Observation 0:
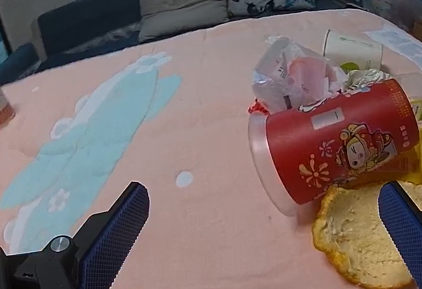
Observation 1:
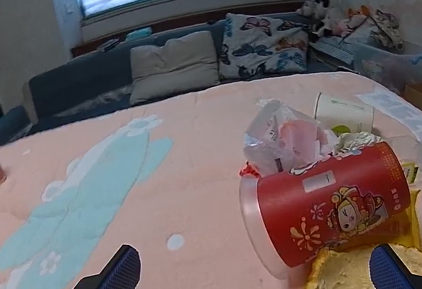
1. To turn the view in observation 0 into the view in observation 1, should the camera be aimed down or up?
up
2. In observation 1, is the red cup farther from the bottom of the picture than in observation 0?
no
